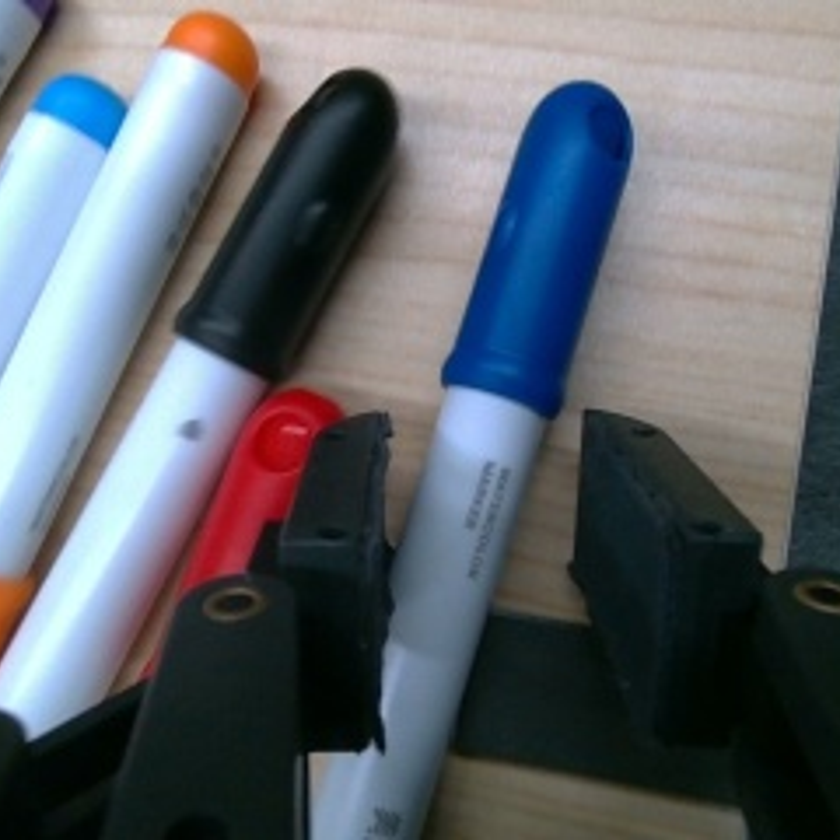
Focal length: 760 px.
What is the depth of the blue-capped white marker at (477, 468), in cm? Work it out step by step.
Physical size ≈ 1.4 cm
Opposite edges: (427, 452), (527, 485)
Size in pixels = √((527 - 427)² + (485 - 452)²) = 105 px
Depth = focal length × physical size / size in pixels = 760 × 1.4 / 105 = 10.1 cm
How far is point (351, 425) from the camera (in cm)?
8.8
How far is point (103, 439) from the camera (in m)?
0.120
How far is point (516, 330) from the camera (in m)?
0.102
